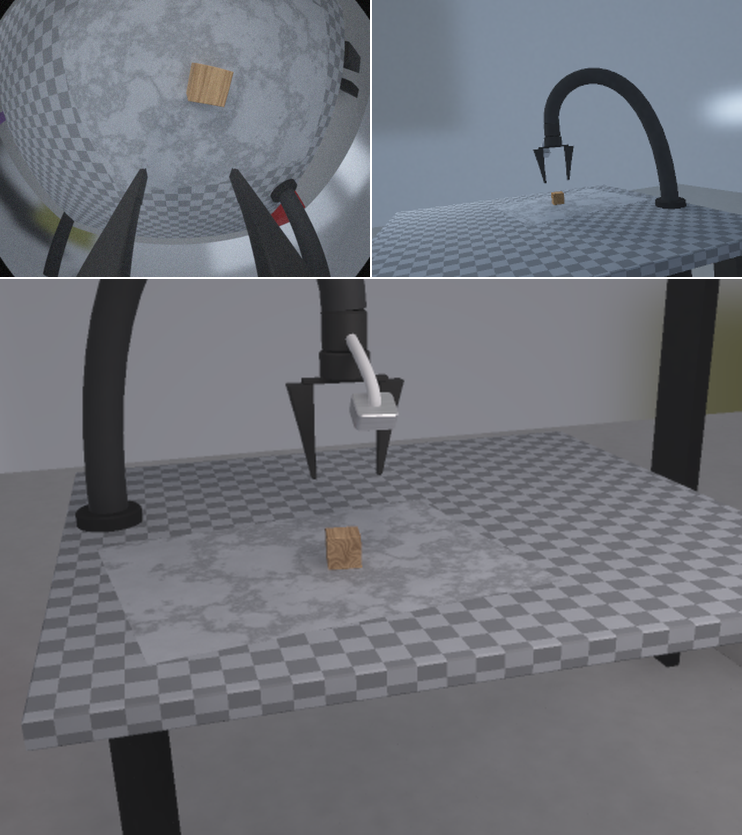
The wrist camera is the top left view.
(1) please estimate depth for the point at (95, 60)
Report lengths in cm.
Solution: 13.4
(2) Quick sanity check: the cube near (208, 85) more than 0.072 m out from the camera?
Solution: Yes
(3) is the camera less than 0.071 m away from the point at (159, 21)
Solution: No
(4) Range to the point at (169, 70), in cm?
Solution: 15.3
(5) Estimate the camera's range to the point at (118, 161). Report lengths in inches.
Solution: 8.9
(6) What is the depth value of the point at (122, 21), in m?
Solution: 0.112
